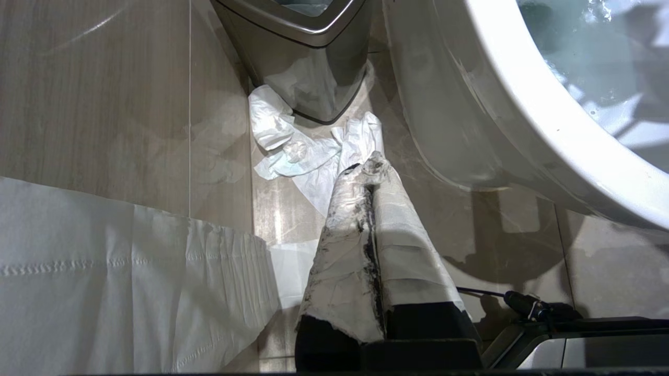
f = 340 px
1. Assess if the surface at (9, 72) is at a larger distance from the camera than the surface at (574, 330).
No.
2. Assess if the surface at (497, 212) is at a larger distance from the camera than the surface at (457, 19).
Yes.
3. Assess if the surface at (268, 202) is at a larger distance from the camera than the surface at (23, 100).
Yes.
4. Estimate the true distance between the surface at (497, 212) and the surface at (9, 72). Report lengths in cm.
74 cm.
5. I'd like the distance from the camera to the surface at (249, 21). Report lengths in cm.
45 cm.
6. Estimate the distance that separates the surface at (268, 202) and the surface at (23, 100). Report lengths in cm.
49 cm.
